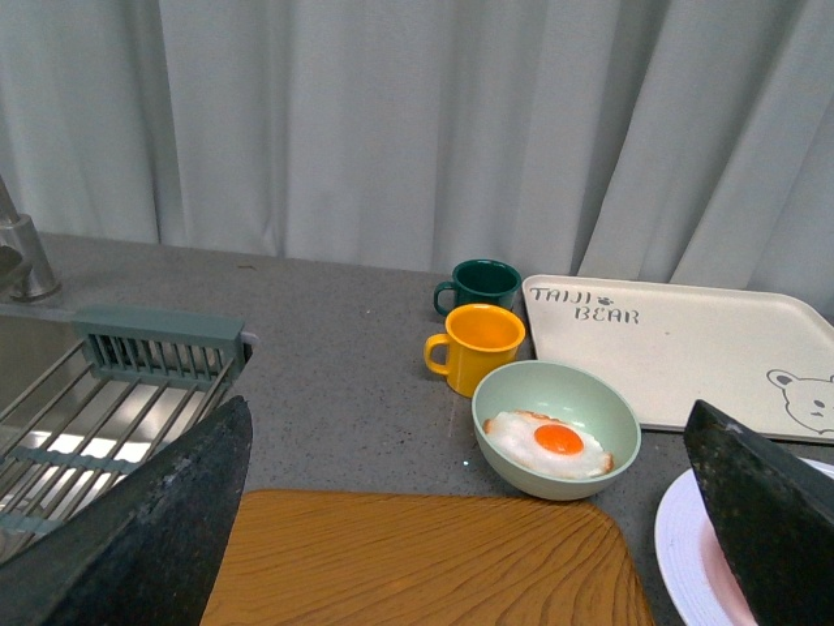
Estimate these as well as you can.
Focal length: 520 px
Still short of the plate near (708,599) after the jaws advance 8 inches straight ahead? No.
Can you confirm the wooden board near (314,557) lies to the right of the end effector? No.
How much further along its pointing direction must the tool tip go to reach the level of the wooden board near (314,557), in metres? 0.147
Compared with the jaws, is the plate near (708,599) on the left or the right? right
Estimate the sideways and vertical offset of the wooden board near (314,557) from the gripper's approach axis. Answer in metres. left: 0.078 / down: 0.246
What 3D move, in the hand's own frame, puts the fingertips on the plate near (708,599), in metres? right: 0.177 / down: 0.248 / forward: 0.118
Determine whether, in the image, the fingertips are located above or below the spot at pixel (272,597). Above.
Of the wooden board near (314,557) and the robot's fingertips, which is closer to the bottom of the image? The wooden board near (314,557).
